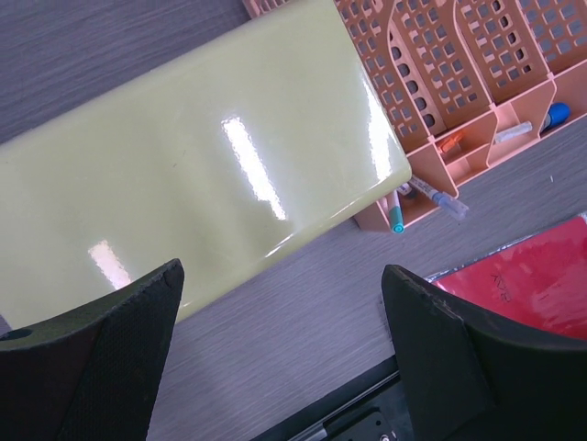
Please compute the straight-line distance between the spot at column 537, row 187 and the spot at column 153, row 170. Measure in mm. 492mm
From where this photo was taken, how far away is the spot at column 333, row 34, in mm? 236mm
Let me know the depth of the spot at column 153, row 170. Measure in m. 0.220m
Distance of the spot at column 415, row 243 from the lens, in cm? 45.3cm
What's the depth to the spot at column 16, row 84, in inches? 15.2in
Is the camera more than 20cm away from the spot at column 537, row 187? Yes
